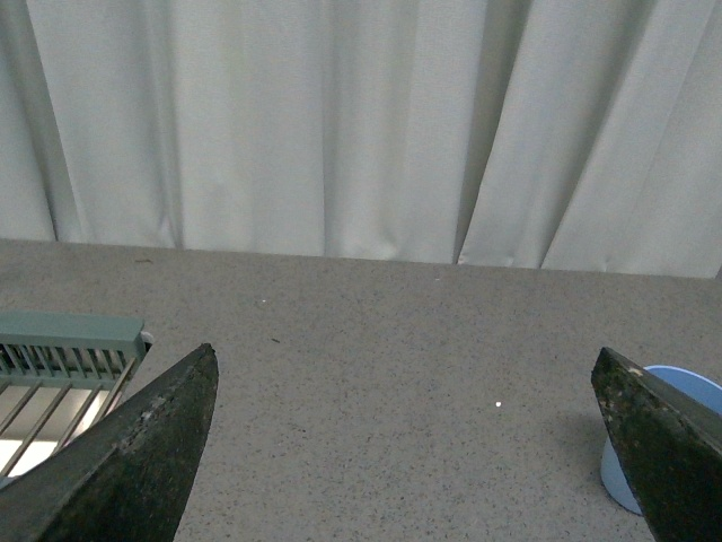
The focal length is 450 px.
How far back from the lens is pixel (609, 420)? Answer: I'd estimate 9.3 centimeters.
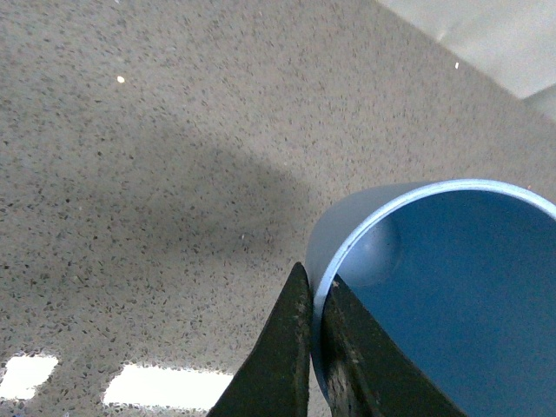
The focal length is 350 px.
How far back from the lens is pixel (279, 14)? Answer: I'd estimate 30.4 centimeters.
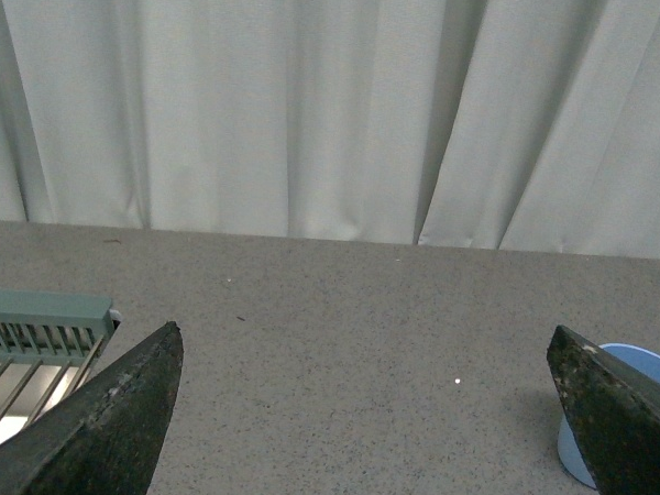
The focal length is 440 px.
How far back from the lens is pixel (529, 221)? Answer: I'd estimate 64.9 centimeters.
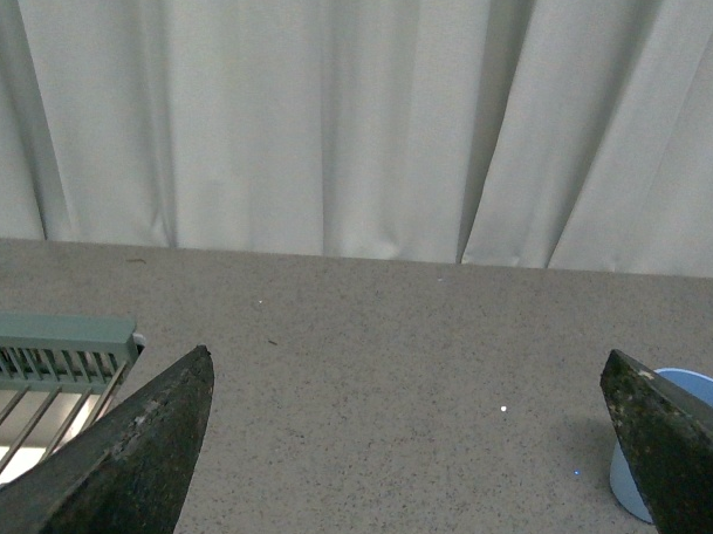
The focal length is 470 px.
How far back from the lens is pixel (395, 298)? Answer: I'd estimate 58.9 centimeters.
